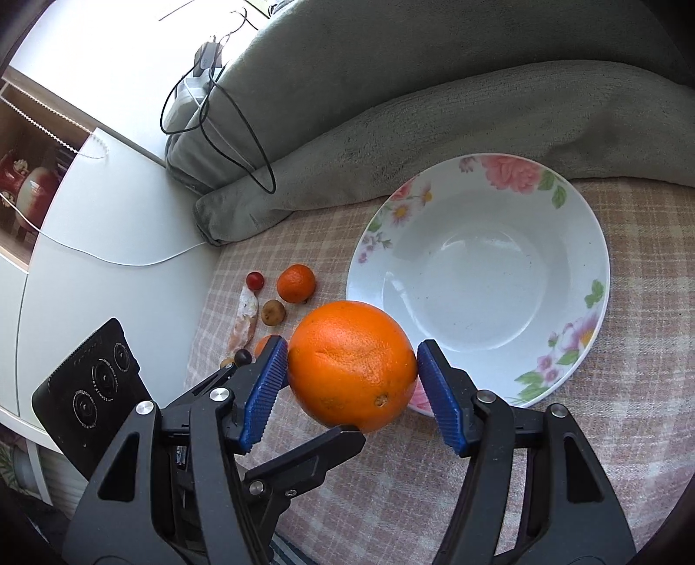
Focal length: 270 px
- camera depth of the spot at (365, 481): 158 mm
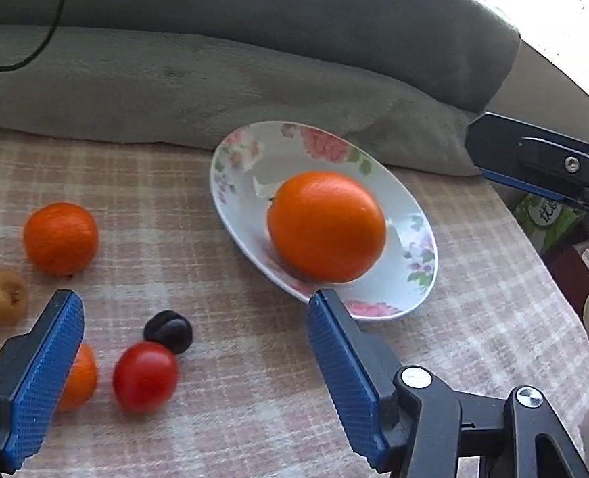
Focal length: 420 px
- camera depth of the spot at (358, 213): 238 mm
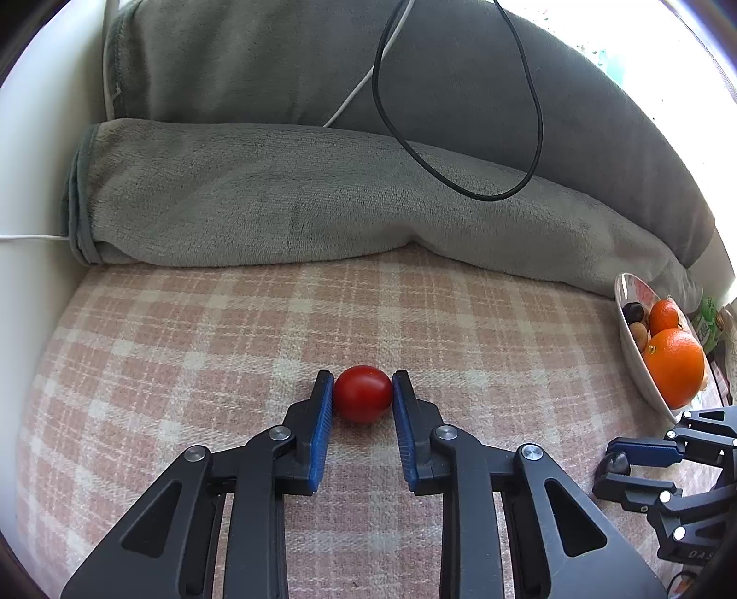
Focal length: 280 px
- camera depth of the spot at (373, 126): 165 mm
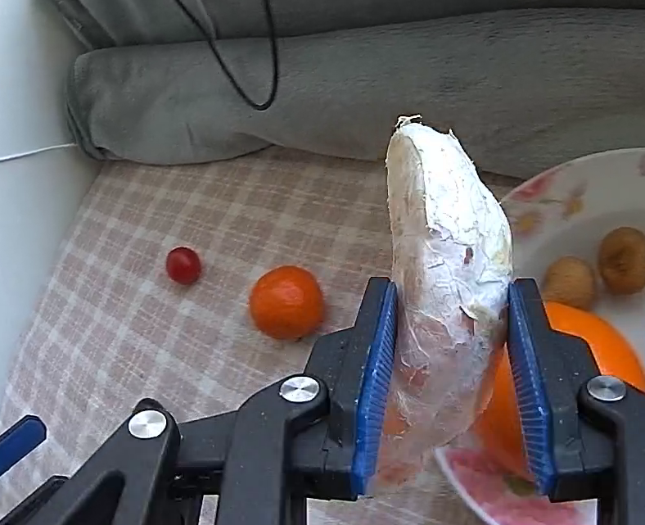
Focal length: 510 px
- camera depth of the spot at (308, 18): 287 mm
